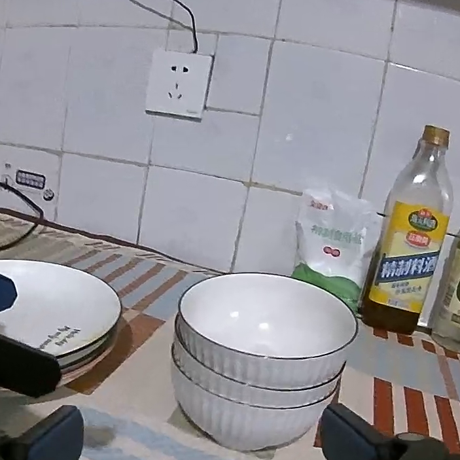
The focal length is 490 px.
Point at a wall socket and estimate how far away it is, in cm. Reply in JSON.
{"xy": [180, 78], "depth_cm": 62.9}
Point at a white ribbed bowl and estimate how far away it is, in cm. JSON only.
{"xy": [245, 427], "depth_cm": 29.9}
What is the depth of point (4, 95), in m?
0.73
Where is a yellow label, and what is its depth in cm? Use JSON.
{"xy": [412, 241], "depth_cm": 54.5}
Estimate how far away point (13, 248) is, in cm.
65.7
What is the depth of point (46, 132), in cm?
72.5
